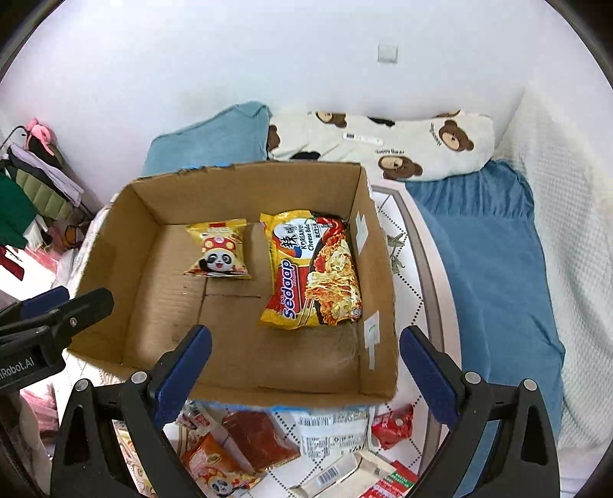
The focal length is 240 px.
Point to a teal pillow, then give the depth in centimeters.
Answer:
(215,142), 97.0 centimeters

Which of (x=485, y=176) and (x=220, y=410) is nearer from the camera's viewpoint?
(x=220, y=410)

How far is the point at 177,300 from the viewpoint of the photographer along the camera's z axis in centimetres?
30.7

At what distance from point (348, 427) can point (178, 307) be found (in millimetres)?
278

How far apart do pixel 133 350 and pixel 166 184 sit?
9.97 inches

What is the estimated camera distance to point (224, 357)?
27.2cm

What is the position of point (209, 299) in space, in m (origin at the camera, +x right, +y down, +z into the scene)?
(-0.133, 0.056, 0.309)

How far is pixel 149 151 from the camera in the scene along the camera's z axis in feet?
3.470

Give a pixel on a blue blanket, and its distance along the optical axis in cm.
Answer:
(486, 253), 68.0 cm

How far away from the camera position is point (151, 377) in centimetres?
6.4

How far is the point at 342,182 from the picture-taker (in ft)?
0.992

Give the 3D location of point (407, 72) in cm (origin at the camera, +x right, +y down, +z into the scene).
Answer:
(44.9, -81.7, 71.8)

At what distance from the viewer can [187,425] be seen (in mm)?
239

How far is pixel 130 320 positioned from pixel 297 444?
0.297 metres

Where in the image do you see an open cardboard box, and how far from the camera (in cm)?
(379, 268), 22.8 cm

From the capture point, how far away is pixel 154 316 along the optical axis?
294 millimetres

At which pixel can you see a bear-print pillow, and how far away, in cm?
(387, 146), 89.1 cm

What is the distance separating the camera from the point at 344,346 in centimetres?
27.6

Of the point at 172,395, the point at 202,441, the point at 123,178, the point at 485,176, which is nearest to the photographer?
the point at 172,395

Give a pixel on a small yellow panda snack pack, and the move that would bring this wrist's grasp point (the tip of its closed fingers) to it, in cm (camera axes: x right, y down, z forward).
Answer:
(217, 253), offset (-11.9, -4.4, 17.7)

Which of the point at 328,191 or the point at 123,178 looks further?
the point at 123,178

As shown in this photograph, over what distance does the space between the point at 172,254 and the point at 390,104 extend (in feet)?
3.617
